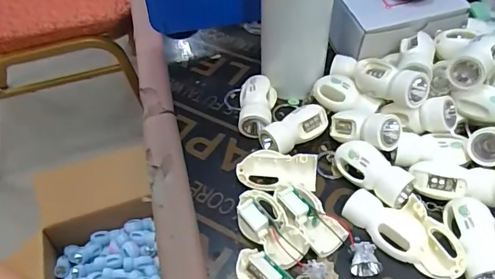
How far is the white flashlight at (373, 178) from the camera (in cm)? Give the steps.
Opposite edges: (337, 148), (409, 196)
True span ≈ 7.0 cm
Apparent span = √((409 − 337)² + (196 − 148)²) = 87 px
Focal length ≈ 440 px
Distance from the camera = focal length × true span ÷ apparent span = 440 × 7.0 ÷ 87 = 35.4 cm
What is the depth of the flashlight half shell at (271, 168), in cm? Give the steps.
Opposite edges: (235, 168), (316, 173)
True span ≈ 6.8 cm
Apparent span = √((316 − 235)² + (173 − 168)²) = 81 px
Distance from the camera = focal length × true span ÷ apparent span = 440 × 6.8 ÷ 81 = 36.9 cm
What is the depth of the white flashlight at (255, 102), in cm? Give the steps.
Opposite edges: (259, 74), (256, 138)
True span ≈ 6.1 cm
Apparent span = √((259 − 256)² + (138 − 74)²) = 64 px
Distance from the camera = focal length × true span ÷ apparent span = 440 × 6.1 ÷ 64 = 41.9 cm
